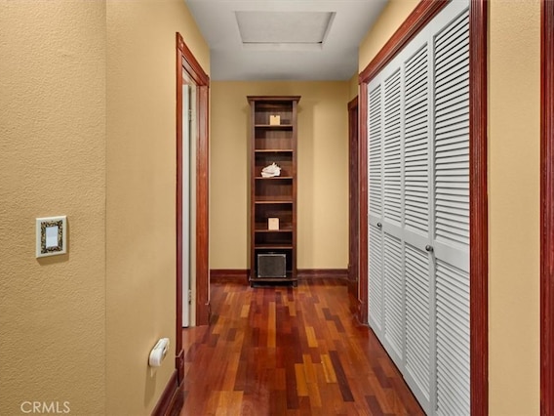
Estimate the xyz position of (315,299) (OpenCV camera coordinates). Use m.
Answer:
(0.44, 1.05, 4.34)

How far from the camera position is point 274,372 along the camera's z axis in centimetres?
261

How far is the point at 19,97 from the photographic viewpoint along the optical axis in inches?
44.3

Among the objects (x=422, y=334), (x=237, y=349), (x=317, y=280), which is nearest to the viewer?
(x=422, y=334)

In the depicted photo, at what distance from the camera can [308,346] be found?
305 centimetres

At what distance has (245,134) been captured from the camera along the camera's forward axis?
5.24m

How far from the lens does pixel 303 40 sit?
152 inches

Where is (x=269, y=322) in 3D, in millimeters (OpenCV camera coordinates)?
(-71, 1096, 3595)

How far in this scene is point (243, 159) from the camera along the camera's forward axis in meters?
5.25

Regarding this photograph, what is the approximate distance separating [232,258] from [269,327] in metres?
1.92

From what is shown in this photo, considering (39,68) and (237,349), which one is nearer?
(39,68)

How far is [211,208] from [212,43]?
7.44ft

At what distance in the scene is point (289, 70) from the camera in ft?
15.5

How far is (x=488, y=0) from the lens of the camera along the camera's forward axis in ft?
4.75

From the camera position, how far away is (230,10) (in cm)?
295

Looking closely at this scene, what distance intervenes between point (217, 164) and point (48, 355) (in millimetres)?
4168

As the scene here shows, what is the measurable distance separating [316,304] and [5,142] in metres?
3.53

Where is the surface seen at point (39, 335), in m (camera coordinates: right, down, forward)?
(-0.76, 0.41, 1.19)

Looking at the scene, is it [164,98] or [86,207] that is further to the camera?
[164,98]

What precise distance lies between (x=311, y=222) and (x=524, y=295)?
410 cm

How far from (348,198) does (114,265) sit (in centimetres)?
412

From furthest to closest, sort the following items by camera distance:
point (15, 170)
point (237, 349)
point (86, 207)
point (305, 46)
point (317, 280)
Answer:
point (317, 280), point (305, 46), point (237, 349), point (86, 207), point (15, 170)

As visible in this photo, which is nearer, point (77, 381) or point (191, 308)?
point (77, 381)
